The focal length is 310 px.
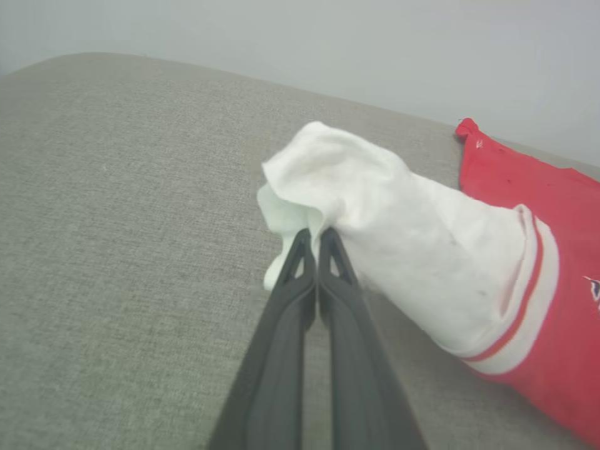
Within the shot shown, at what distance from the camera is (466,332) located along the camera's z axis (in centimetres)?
10.8

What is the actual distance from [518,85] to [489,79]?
0.057 m

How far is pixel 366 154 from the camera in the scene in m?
0.097

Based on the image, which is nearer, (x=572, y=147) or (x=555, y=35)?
(x=555, y=35)

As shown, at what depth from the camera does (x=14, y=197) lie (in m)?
0.193

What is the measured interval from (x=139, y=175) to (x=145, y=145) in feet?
0.123

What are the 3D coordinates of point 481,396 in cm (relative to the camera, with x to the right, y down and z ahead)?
(9.4, 9.0, 15.0)

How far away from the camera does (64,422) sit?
128mm

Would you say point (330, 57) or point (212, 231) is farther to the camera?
point (330, 57)

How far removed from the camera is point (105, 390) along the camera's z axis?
0.136 meters

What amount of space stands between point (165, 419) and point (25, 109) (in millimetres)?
281

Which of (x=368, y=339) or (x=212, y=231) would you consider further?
(x=212, y=231)

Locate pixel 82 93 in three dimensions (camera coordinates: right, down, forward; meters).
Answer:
(-0.205, -0.124, 0.294)

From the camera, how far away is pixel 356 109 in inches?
14.48

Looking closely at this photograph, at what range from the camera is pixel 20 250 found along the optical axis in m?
0.170

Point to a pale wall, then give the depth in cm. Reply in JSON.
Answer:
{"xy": [369, 49], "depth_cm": 50.0}

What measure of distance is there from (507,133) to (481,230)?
593 mm

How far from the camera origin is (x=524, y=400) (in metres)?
0.151
